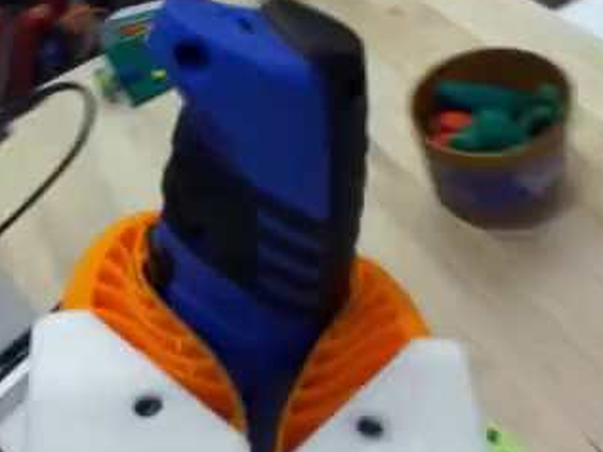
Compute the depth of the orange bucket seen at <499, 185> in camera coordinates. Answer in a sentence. The orange bucket seen at <499, 185> lies at roughly 62.8 centimeters from the camera.
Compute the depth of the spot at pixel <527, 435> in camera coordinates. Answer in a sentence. The spot at pixel <527, 435> lies at roughly 52.7 centimeters from the camera.
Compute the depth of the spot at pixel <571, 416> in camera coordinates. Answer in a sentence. The spot at pixel <571, 416> lies at roughly 53.0 centimeters from the camera.
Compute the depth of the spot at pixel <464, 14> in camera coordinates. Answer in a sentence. The spot at pixel <464, 14> lies at roughly 90.4 centimeters from the camera.
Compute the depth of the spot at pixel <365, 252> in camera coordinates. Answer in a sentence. The spot at pixel <365, 252> lies at roughly 67.4 centimeters from the camera.
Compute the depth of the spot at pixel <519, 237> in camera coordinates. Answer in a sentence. The spot at pixel <519, 237> lies at roughly 65.0 centimeters from the camera.
